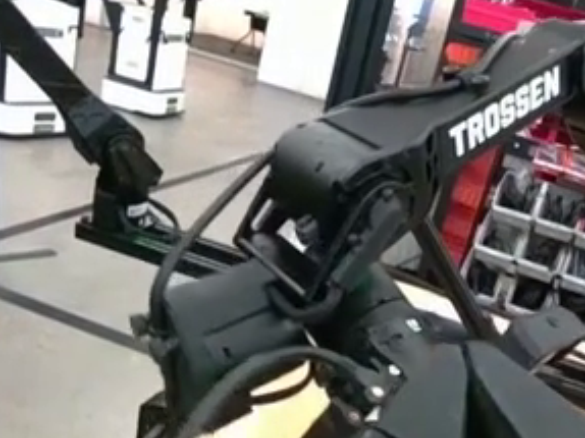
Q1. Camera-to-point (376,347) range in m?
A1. About 0.33 m.

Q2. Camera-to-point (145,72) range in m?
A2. About 4.11 m.

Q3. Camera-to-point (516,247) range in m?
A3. About 2.14 m.

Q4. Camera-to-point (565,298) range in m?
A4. About 2.05 m.

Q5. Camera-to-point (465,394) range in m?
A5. About 0.08 m.

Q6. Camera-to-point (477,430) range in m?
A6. About 0.08 m.

